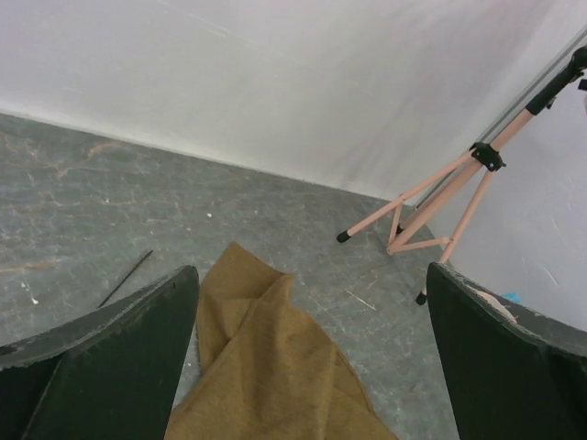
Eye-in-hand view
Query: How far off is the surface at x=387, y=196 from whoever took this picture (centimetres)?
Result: Roughly 106.2 cm
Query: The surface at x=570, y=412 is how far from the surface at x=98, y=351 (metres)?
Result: Roughly 0.087 m
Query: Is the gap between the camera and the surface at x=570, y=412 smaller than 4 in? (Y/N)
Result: Y
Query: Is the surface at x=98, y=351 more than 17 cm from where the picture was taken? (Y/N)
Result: N
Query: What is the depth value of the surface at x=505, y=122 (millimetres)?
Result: Roughly 966 mm
